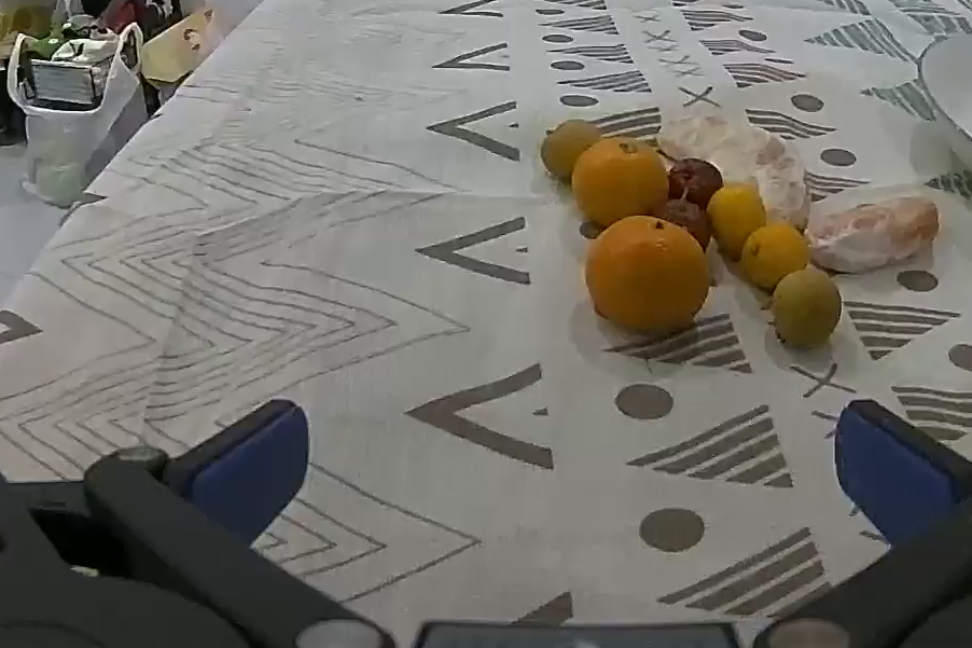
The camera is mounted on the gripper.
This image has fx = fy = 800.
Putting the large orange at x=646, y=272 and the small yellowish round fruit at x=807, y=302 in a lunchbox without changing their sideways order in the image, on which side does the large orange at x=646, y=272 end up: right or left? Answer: left
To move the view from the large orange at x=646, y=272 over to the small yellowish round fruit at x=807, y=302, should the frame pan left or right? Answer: right
